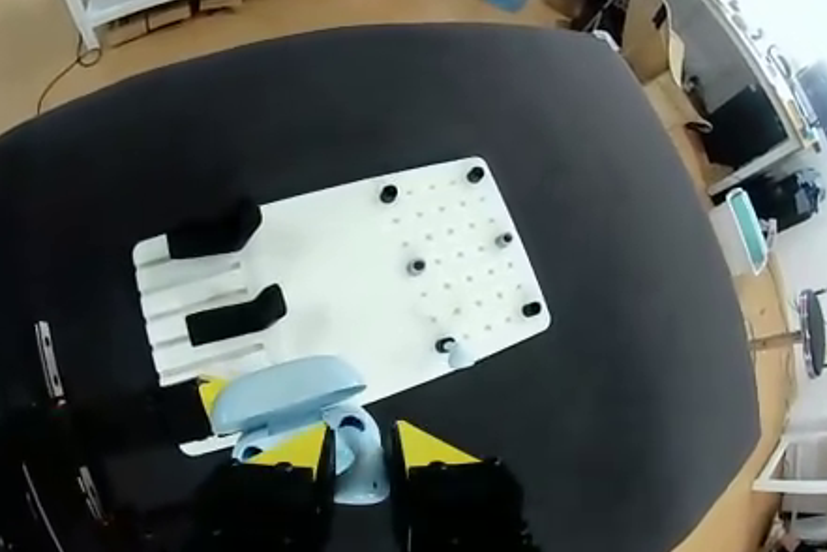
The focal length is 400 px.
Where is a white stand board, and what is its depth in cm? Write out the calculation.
Pixel: (342, 250)
Edge pixels: (310, 194), (370, 402)
Size in pixels = sqrt((370 - 310)**2 + (402 - 194)**2) = 216 px
True size ~ 15.7 cm
Depth = focal length * true size / size in pixels = 400 * 15.7 / 216 = 29.1 cm
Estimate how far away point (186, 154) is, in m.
0.29
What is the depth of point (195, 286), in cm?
25.9
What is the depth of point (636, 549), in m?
0.27
